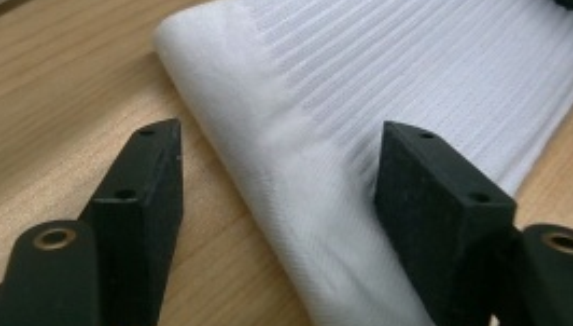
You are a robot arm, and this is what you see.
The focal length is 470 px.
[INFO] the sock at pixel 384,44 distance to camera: 0.167 meters.
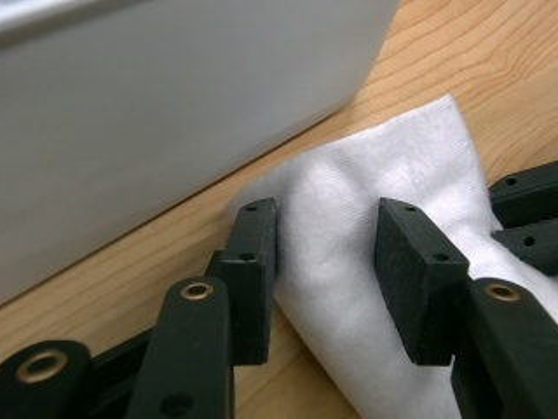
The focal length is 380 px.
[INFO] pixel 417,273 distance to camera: 0.081 meters.
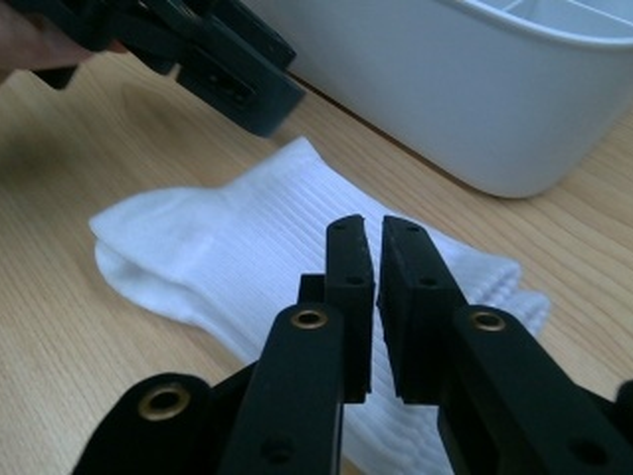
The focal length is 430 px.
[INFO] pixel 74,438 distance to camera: 0.141 meters.
